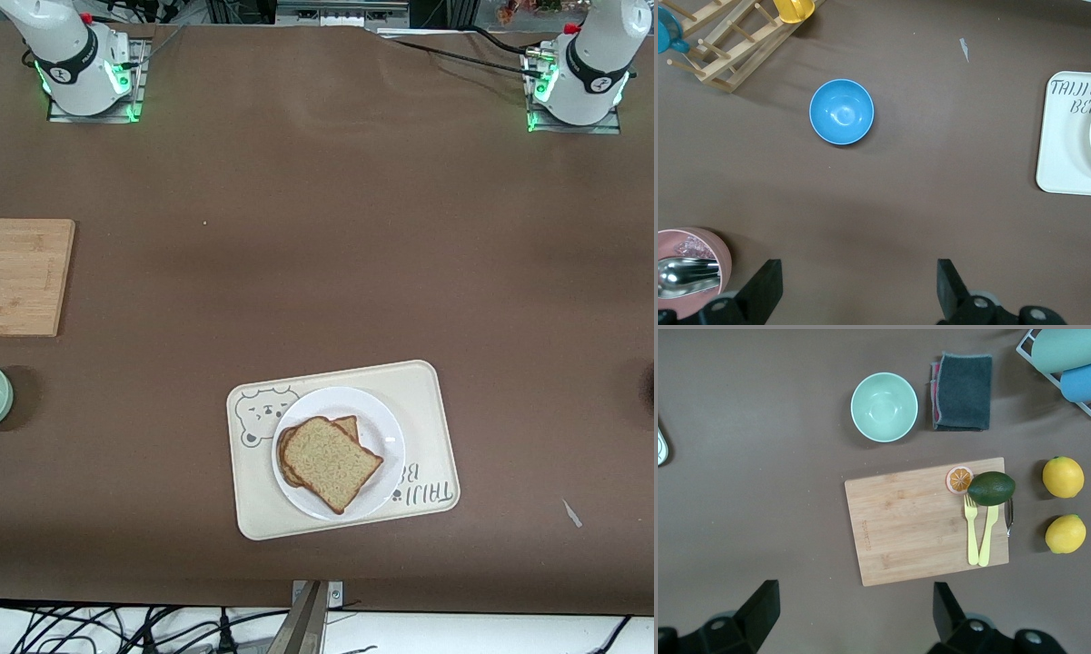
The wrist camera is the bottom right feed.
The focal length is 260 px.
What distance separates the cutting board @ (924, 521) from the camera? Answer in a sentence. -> The camera is 0.552 m from the cutting board @ (924, 521).
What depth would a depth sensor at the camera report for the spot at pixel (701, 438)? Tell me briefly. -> 0.518 m from the camera.
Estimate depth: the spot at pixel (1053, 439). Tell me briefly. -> Looks like 0.541 m.
